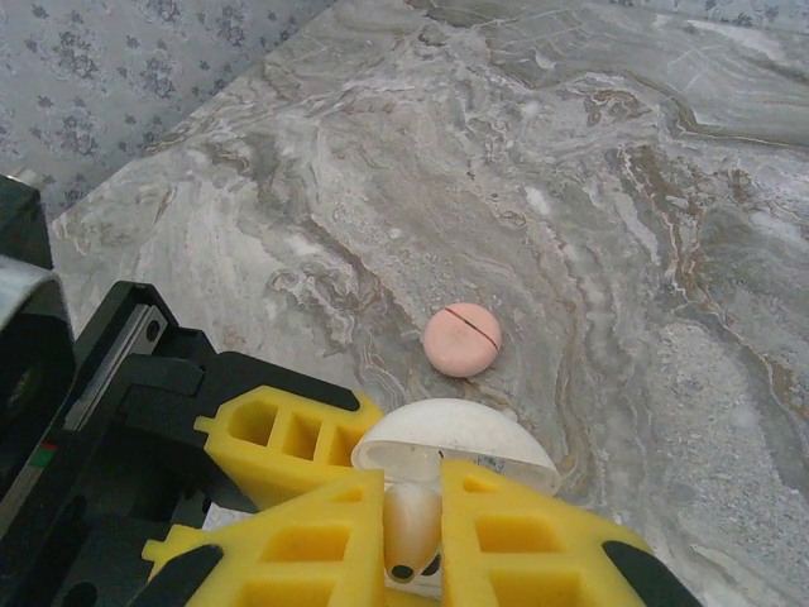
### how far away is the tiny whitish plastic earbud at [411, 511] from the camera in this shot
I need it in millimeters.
About 87 mm

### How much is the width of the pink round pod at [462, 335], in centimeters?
About 4.9 cm

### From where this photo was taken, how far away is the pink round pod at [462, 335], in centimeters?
About 31.0 cm

